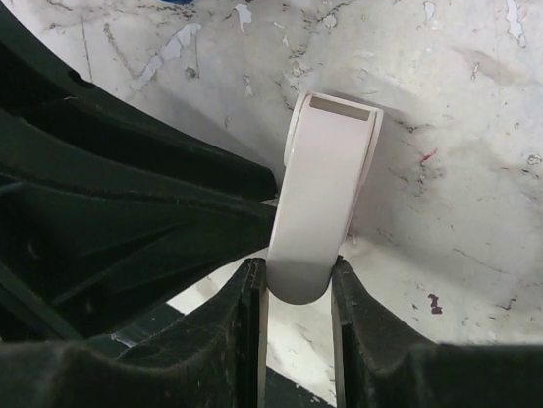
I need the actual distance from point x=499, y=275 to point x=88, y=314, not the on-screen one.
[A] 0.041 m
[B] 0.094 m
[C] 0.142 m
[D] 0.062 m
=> C
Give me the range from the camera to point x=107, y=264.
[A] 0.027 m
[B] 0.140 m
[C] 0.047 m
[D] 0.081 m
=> B
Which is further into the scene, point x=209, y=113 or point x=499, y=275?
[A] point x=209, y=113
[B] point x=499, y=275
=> A
